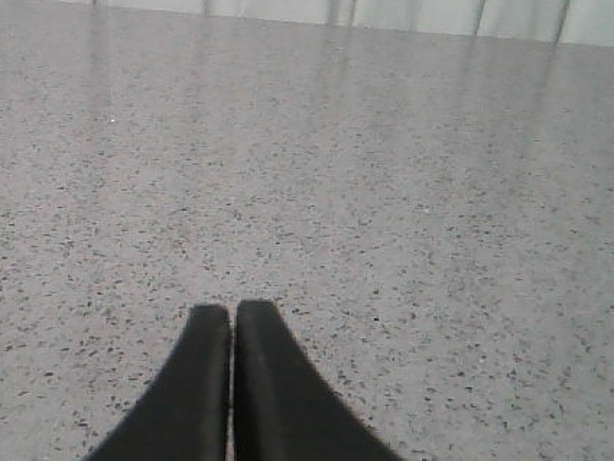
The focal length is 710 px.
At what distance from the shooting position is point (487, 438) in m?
0.251

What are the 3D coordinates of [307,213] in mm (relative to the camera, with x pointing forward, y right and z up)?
(370, 0, 9)

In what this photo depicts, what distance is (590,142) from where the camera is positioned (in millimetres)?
511

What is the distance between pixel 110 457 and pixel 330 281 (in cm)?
24.4

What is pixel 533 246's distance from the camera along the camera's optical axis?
370 millimetres

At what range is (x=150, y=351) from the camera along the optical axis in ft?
0.854

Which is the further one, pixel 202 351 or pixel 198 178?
pixel 198 178

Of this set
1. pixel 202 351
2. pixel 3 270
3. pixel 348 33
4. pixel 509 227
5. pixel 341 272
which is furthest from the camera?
pixel 348 33

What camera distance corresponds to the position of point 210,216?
13.90 inches

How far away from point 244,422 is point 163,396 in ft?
0.058

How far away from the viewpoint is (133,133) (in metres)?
0.429

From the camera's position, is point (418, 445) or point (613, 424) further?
point (613, 424)

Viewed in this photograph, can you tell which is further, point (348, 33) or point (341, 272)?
point (348, 33)

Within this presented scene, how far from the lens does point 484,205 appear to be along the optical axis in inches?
15.88

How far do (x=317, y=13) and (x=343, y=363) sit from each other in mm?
530

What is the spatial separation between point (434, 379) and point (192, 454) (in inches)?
8.14

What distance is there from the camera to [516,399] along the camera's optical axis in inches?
10.61

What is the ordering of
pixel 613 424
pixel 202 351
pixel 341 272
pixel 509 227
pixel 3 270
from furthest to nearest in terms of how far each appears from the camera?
pixel 509 227, pixel 341 272, pixel 3 270, pixel 613 424, pixel 202 351

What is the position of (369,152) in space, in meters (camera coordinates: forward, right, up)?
(0.450, 0.038, 0.049)

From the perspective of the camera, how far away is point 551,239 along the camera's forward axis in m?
0.378

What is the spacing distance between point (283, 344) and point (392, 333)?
0.193m

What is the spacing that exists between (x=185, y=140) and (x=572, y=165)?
24.3 centimetres

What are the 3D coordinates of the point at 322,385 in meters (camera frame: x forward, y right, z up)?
(0.094, 0.002, -0.020)
